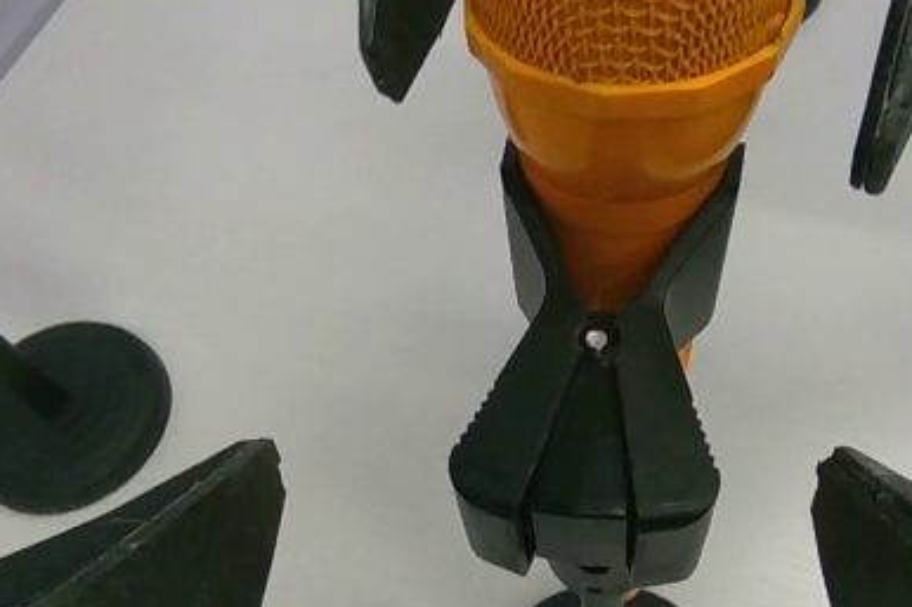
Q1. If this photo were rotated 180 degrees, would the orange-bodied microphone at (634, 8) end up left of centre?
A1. yes

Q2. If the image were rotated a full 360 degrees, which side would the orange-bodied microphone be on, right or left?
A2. right

